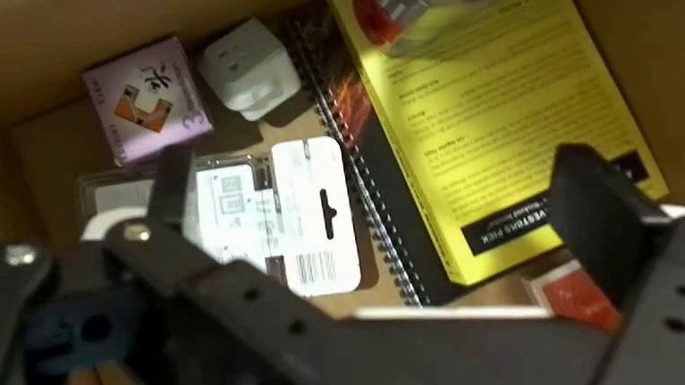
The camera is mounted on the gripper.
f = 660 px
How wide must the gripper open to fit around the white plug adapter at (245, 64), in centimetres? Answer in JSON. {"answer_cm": 5.0}
